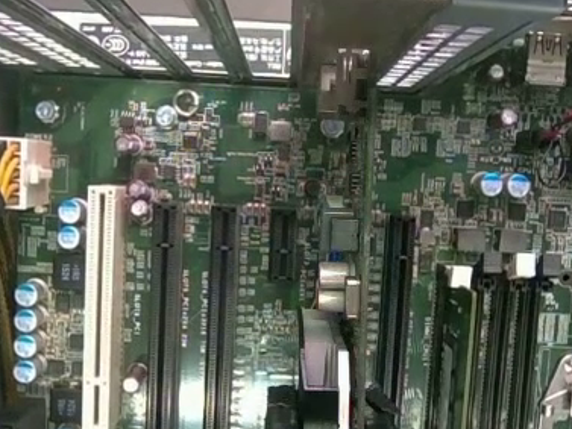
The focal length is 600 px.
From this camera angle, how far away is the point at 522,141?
207 mm

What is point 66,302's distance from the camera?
0.214 m

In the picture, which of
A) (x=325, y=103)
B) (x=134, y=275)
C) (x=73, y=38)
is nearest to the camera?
(x=73, y=38)

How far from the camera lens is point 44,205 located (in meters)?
0.211

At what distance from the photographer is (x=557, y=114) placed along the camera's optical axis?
0.686 feet

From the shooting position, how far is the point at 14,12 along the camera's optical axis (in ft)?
0.424

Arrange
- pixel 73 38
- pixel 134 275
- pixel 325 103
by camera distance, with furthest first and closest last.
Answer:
1. pixel 134 275
2. pixel 325 103
3. pixel 73 38

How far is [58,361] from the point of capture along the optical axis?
0.215 metres

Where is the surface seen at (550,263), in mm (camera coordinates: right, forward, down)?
(88, 196, 16)

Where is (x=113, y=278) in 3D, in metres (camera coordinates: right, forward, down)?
(-0.059, 0.204, 0.022)

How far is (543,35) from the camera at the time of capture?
0.624 ft

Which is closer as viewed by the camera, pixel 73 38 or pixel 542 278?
pixel 73 38

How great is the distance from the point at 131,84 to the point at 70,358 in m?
0.101

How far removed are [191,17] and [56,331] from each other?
13.5 centimetres

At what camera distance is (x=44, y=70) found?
203 millimetres

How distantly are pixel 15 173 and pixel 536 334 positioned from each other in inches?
7.25

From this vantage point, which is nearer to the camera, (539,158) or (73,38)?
(73,38)

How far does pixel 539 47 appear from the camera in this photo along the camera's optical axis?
192mm

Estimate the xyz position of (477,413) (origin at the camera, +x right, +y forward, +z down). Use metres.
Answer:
(0.070, 0.216, 0.073)

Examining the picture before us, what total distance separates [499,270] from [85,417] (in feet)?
0.486

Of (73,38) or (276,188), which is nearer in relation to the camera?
(73,38)

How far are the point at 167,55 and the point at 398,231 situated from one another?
97mm

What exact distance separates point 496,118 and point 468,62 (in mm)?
61
